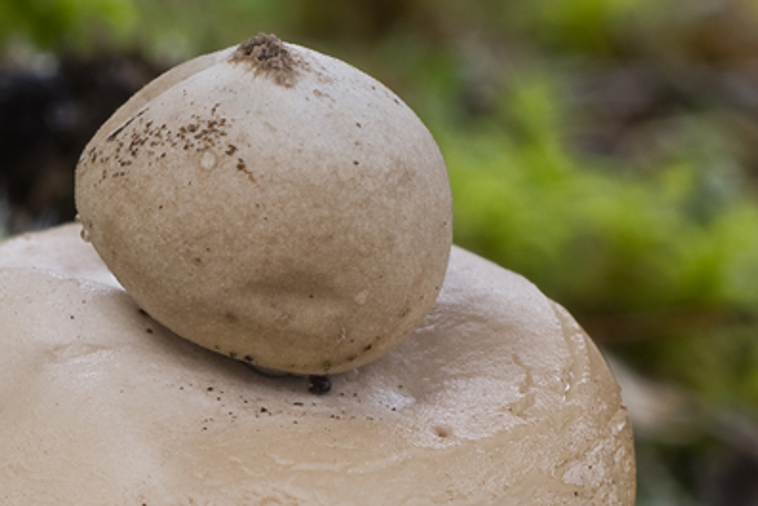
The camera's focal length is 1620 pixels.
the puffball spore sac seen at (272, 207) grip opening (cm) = 1.6
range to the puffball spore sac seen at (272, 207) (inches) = 2.7
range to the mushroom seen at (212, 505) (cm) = 6.8
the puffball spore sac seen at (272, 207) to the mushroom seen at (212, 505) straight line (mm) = 13
